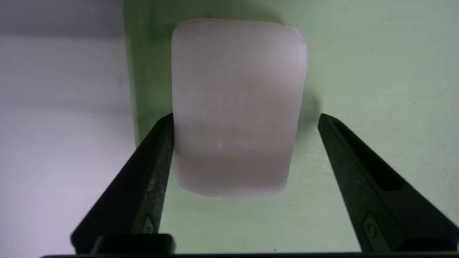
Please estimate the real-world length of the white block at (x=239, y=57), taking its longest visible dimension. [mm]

approximately 84mm

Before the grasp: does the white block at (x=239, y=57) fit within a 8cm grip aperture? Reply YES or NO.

YES

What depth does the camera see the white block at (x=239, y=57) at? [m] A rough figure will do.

approximately 0.10m

